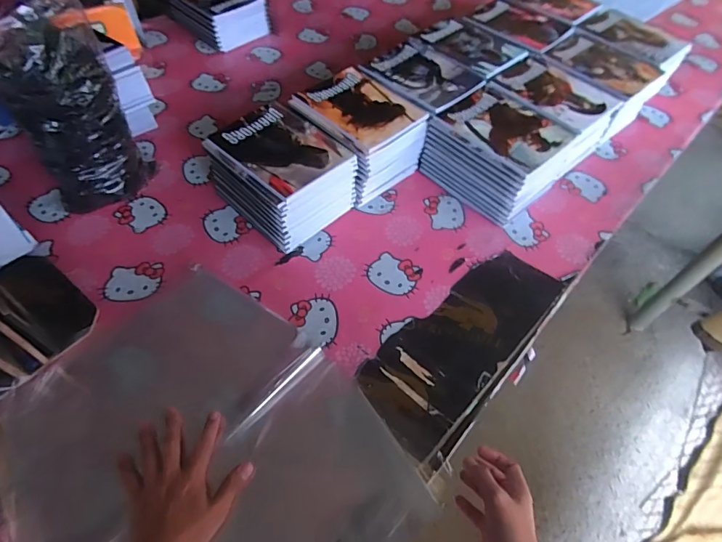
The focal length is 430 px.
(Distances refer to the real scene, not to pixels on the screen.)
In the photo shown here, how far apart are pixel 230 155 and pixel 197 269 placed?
0.633ft

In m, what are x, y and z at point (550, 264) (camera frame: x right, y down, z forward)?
(0.321, -0.010, 0.732)

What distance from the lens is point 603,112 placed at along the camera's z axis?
0.809 metres

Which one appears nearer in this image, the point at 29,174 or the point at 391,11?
the point at 29,174

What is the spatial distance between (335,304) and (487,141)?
0.374m

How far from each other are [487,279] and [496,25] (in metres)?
0.657

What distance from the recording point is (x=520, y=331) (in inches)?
25.40

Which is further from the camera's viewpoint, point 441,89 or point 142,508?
point 441,89

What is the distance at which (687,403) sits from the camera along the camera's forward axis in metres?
1.601

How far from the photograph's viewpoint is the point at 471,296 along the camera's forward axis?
692mm

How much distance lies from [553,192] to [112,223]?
2.688 ft

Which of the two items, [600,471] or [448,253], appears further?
[600,471]

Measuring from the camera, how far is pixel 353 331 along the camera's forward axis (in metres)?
0.645

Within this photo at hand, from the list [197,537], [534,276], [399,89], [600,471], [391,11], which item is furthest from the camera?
[600,471]

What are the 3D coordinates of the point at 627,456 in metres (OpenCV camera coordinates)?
(0.907, 0.631, 1.466)

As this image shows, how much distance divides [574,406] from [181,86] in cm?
157.0

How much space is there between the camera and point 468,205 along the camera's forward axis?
0.799m

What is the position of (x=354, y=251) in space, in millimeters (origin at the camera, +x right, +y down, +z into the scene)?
(-12, -34, 737)

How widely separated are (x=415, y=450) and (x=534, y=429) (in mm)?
1110

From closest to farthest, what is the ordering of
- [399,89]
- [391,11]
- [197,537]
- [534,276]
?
[197,537] → [534,276] → [399,89] → [391,11]

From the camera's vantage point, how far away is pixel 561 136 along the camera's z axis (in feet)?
2.455

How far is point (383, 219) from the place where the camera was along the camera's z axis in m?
0.783

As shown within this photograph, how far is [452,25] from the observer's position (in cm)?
97.7
